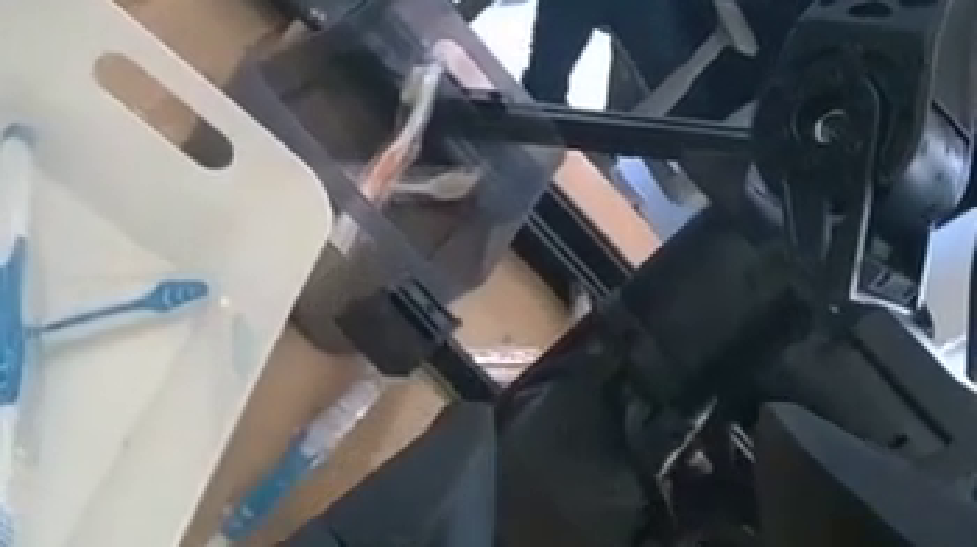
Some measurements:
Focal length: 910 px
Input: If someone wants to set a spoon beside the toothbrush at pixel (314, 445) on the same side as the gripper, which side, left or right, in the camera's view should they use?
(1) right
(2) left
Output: 1
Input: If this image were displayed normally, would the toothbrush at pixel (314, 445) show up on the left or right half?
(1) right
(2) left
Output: 2
